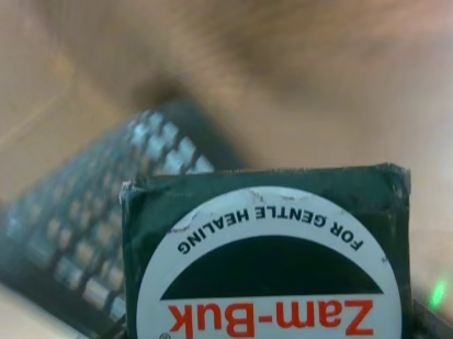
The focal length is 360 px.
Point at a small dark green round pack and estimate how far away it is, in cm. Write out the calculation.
Location: (265, 251)
Endpoints: (127, 288), (408, 278)
Size in pixels = sqrt((408 - 127)^2 + (288 - 278)^2) = 281 px
Physical size: about 5.4 cm
Depth = focal length * physical size / size in pixels = 360 * 5.4 / 281 = 6.9 cm
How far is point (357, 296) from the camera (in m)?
0.067
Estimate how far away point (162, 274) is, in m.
0.069
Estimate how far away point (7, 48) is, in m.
0.667
